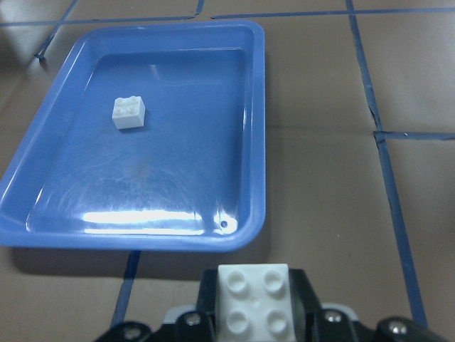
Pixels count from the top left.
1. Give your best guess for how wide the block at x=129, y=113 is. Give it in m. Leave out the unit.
0.037
